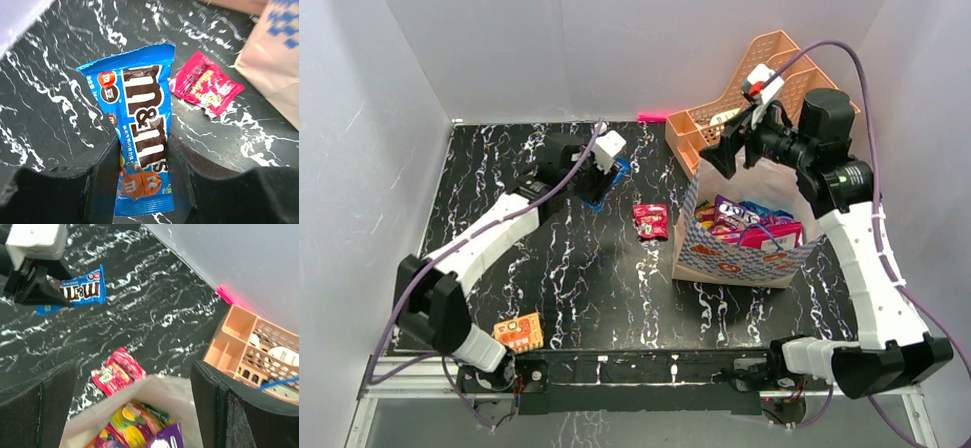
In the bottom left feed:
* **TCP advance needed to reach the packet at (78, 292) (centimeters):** 20.9
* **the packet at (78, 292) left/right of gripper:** left
